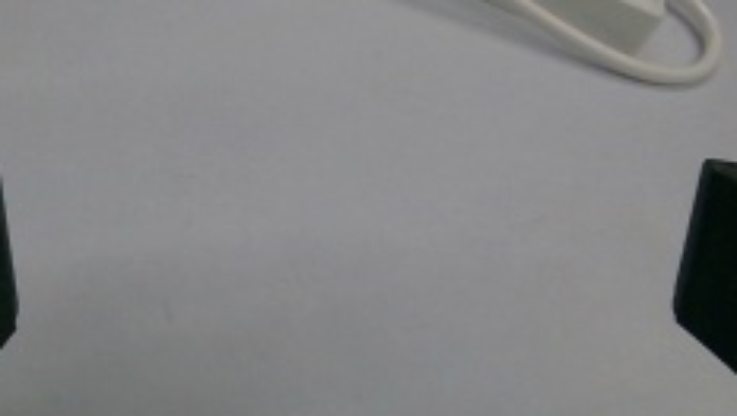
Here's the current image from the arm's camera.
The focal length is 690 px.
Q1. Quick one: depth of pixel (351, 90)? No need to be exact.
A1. 23 cm.

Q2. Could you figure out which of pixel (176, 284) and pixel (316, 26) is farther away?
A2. Pixel (316, 26).

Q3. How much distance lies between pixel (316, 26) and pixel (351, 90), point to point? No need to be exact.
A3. 3 cm.

